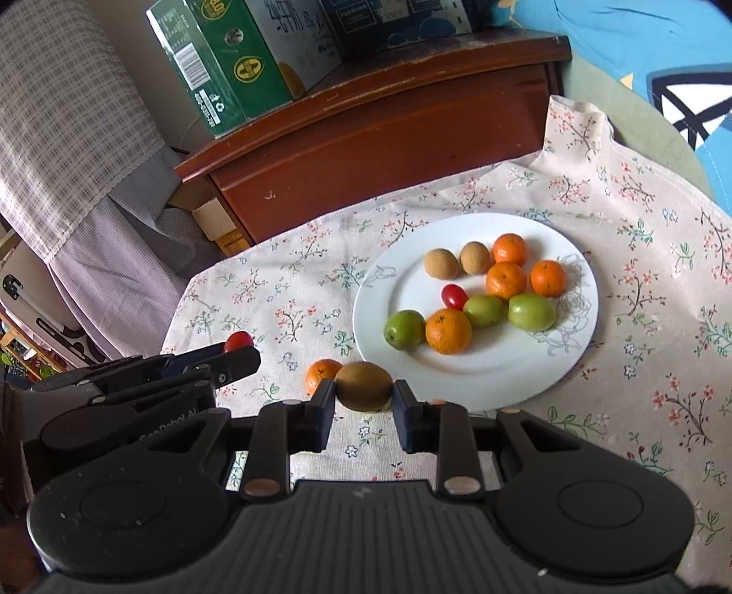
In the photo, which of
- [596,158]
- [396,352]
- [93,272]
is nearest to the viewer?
[396,352]

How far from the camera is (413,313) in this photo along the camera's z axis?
0.252 meters

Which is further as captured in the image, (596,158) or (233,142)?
(233,142)

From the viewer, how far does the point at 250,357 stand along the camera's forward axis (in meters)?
0.197

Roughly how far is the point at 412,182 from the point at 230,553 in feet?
1.365

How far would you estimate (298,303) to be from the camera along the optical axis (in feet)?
1.178

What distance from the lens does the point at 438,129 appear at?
1.127ft

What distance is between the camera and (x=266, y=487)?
5.7 centimetres

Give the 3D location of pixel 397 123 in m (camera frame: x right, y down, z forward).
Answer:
(0.040, -0.206, 0.339)

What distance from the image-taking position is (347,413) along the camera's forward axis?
0.253 meters

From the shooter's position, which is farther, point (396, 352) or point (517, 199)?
point (517, 199)

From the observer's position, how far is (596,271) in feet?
0.792

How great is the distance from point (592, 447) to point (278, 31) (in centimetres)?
43.4

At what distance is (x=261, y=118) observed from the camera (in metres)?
0.320

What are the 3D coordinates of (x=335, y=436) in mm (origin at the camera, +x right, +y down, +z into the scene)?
(-19, 96, 241)

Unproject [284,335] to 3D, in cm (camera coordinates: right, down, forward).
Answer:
(-7.7, 2.8, 33.6)

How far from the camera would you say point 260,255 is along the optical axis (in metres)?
0.449

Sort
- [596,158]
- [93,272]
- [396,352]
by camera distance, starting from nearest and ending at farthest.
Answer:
[396,352]
[596,158]
[93,272]

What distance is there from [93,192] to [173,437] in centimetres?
60.7

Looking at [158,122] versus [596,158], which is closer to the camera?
[596,158]

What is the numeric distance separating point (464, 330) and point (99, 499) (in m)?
0.225

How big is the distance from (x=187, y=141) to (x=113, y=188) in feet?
1.100

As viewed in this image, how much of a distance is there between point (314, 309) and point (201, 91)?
0.282 m
